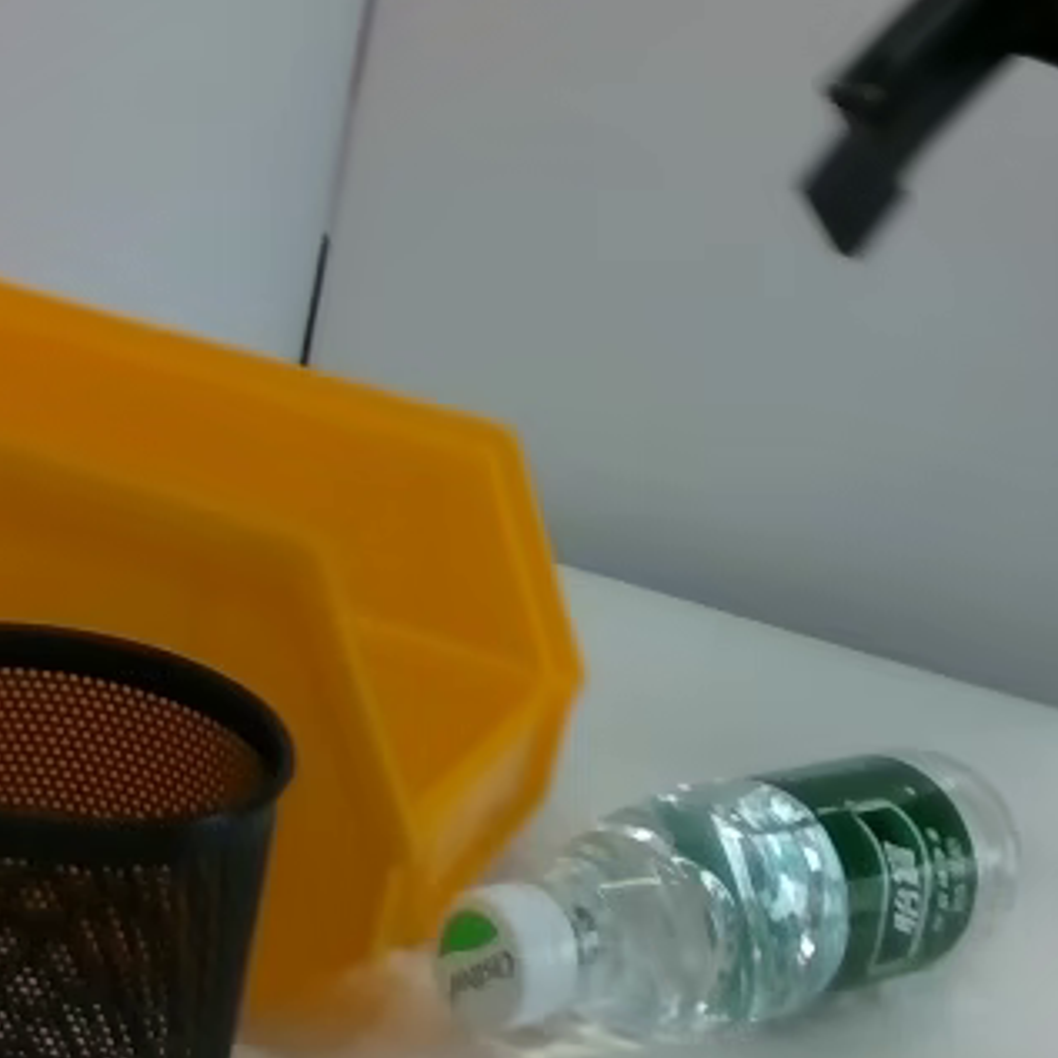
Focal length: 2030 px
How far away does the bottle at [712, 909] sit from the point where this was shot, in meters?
Looks like 0.470 meters.
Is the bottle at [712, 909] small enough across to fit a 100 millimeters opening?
yes
